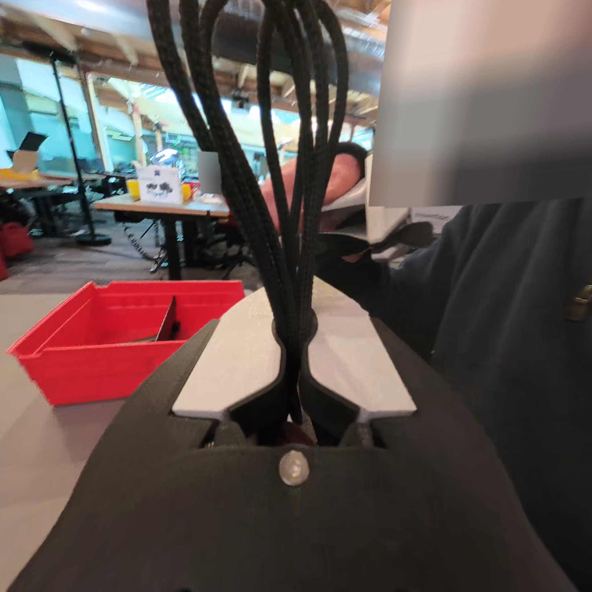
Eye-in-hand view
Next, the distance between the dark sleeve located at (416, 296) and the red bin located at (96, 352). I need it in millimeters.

approx 446mm

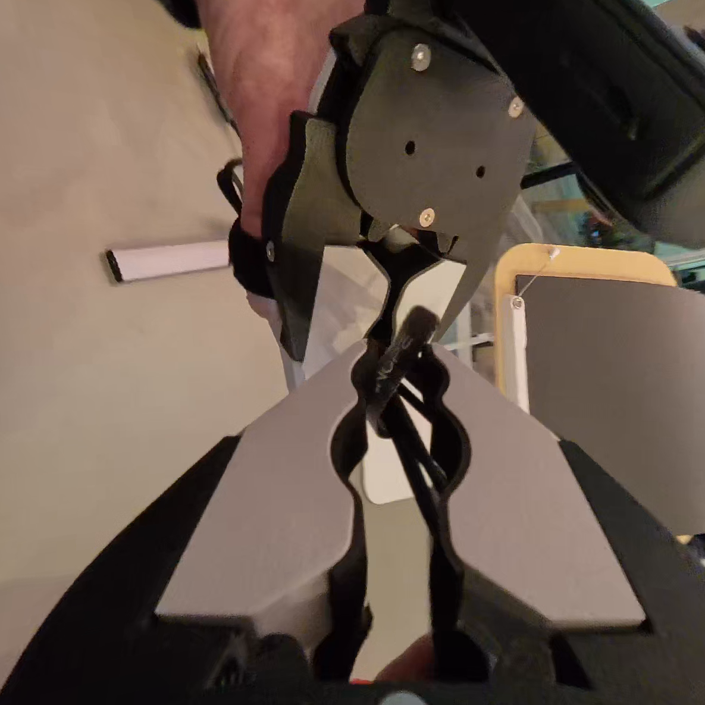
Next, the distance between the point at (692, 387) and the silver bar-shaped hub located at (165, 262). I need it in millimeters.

approx 577mm

